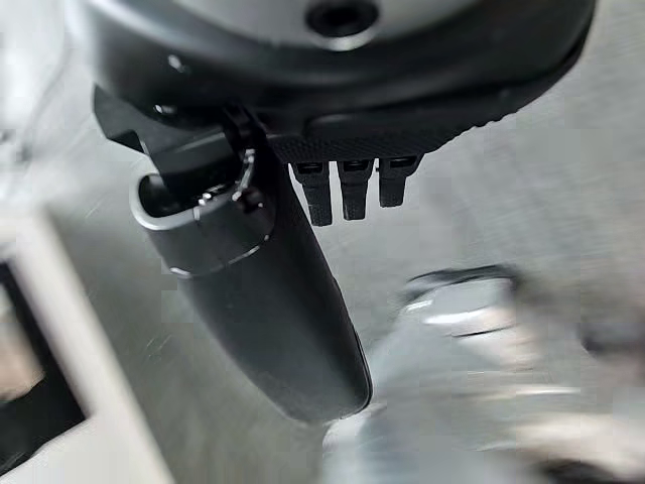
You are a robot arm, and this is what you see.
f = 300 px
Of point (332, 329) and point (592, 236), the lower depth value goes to point (332, 329).
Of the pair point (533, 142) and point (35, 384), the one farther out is point (35, 384).
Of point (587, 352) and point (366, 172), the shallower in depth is point (366, 172).
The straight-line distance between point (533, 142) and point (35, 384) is 125.5 centimeters.
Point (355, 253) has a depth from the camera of 64.9 centimeters.
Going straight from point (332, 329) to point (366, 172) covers 6.9 centimeters.
